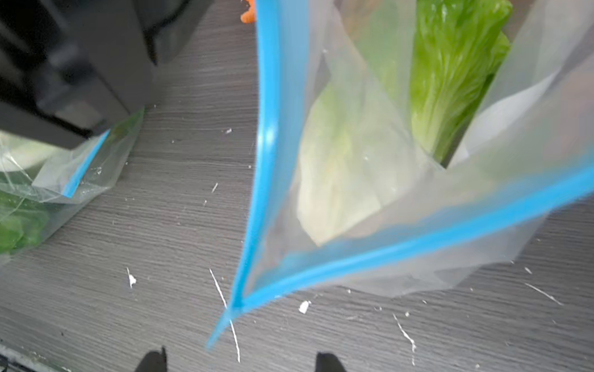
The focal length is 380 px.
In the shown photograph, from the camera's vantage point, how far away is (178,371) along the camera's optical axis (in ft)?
1.15

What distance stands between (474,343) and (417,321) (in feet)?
0.12

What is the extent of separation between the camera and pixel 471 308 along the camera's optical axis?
0.28m

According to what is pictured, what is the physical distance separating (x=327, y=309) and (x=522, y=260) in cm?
13.9

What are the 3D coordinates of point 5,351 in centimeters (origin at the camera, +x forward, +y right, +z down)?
(43.2, -35.0, 18.4)

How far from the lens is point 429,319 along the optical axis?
0.29 metres

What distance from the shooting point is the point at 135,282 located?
38.6cm

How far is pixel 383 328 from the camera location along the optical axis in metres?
0.30

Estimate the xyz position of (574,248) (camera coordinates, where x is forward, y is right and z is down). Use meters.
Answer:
(0.271, 0.174, 0.035)

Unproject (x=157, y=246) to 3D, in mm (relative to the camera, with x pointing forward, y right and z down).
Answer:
(384, -146, 57)

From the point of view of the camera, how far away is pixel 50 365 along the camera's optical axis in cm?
40.2

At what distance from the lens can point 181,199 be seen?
0.39 metres

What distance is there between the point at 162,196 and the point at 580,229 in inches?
13.66

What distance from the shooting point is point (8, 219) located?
14.61 inches

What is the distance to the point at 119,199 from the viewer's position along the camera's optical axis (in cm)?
41.6

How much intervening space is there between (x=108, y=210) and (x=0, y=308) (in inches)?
7.93
